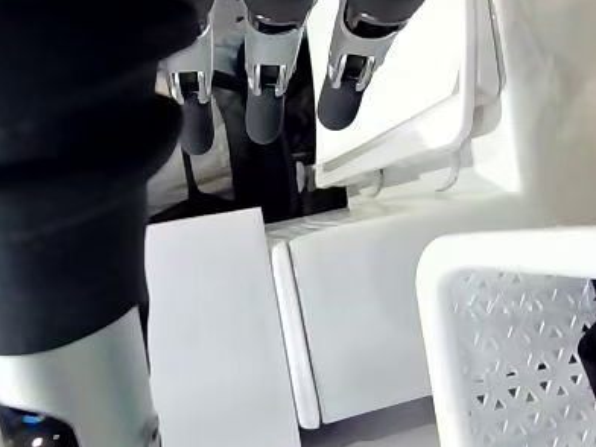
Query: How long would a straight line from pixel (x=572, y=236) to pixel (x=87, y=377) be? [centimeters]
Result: About 16.2 centimetres.
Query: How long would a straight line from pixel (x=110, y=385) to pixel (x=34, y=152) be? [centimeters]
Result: About 3.8 centimetres.
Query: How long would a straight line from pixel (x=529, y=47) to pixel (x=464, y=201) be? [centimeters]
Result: About 15.0 centimetres.
